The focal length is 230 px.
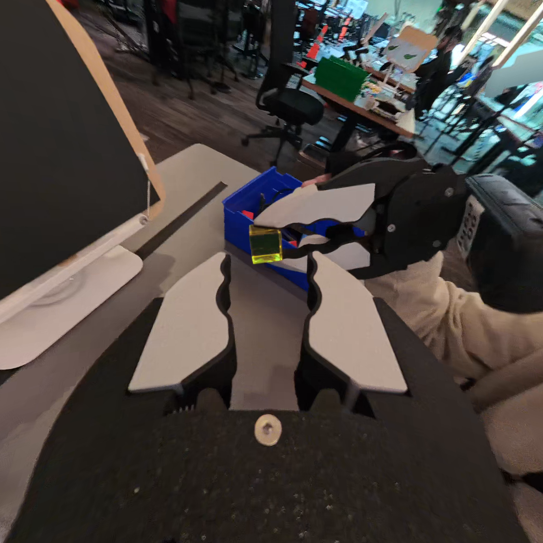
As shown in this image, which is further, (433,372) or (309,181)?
(309,181)

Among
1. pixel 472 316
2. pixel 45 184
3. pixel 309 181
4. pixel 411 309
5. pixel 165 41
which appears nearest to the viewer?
pixel 309 181

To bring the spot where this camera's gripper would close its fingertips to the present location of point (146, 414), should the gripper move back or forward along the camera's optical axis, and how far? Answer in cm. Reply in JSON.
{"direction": "back", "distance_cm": 8.8}

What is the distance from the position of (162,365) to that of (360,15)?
735.6 cm

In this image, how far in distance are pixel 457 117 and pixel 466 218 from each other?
5.911 metres

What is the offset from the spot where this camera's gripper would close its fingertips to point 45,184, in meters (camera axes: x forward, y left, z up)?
(0.084, 0.224, 0.077)

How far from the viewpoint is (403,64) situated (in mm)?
1855

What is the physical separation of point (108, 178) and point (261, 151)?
2185mm

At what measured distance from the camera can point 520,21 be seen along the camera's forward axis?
4125 millimetres

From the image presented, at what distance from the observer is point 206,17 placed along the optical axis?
2.164 metres

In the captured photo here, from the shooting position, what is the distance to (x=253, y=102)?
9.369 ft

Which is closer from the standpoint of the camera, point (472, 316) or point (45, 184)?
point (45, 184)

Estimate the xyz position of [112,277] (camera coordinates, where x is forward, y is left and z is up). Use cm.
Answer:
(38.8, 27.0, -0.9)

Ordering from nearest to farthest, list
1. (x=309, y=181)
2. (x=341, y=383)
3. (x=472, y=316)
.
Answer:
(x=341, y=383) < (x=309, y=181) < (x=472, y=316)

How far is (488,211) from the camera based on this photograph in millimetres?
127

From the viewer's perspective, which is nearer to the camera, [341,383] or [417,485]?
[417,485]

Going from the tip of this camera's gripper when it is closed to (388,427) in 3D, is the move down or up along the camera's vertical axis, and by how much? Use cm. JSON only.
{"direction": "down", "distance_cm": 4.6}

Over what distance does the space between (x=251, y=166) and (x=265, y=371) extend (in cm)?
196.4

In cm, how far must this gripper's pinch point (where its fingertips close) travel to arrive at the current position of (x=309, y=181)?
9.9

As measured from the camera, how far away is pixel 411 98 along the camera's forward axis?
1670 millimetres

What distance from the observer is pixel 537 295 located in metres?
0.104

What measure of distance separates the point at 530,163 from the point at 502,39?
373.0cm

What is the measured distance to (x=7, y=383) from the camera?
0.912ft

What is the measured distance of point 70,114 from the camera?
24.0 cm

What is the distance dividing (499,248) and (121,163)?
1.215ft

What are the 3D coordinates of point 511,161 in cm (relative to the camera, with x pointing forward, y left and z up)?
(272.8, -287.4, 131.3)

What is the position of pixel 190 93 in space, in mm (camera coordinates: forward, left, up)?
(2370, 840, 1852)
